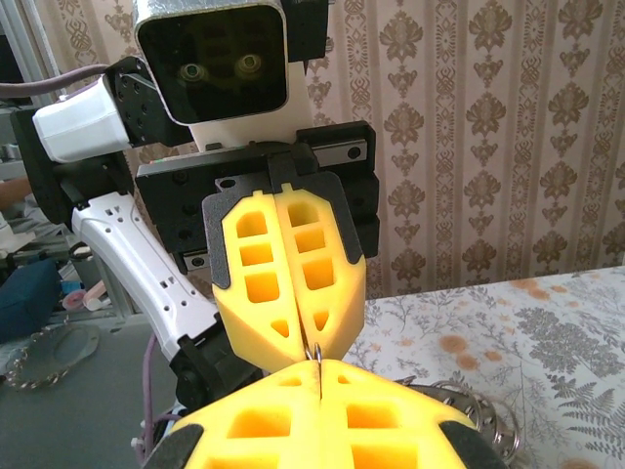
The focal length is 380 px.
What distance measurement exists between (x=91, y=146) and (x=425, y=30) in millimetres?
511

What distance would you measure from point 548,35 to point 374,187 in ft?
2.040

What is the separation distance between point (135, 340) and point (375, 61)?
623 millimetres

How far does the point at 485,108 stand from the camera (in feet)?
2.115

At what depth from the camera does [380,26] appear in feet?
1.933

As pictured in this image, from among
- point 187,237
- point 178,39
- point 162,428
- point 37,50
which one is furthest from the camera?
point 37,50

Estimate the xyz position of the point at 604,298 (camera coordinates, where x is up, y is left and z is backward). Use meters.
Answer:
(-0.104, -0.468, -0.609)

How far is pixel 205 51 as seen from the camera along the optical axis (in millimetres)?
112

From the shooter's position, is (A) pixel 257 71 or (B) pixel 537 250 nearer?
(A) pixel 257 71

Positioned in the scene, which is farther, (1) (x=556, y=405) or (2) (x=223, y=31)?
(1) (x=556, y=405)

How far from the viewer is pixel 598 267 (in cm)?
77.6

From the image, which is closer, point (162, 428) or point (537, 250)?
point (162, 428)

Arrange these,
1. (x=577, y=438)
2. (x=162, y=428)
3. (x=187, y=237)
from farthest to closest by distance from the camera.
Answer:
1. (x=162, y=428)
2. (x=577, y=438)
3. (x=187, y=237)

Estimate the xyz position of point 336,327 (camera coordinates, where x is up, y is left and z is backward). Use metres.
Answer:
(-0.028, -0.006, -0.114)

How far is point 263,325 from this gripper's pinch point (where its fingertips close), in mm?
27

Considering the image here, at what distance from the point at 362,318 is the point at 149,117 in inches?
8.20

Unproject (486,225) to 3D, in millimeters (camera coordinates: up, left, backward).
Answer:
(17, -329, -729)

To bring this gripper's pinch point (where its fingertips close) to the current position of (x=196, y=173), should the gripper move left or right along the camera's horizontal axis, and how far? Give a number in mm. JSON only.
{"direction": "left", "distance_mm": 48}

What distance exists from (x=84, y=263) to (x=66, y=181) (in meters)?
0.453

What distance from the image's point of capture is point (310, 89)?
2.039 ft

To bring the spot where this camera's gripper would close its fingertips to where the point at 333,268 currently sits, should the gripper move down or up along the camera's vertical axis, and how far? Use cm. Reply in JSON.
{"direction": "up", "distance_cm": 2.5}

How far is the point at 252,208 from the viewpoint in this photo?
5.24 inches

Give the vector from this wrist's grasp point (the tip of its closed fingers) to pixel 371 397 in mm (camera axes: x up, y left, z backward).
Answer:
(5, -9, 21)

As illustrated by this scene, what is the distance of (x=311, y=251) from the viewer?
126 mm

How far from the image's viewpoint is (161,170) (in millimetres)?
147

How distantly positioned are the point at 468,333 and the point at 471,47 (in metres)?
0.452

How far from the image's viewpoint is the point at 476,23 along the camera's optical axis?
0.593m
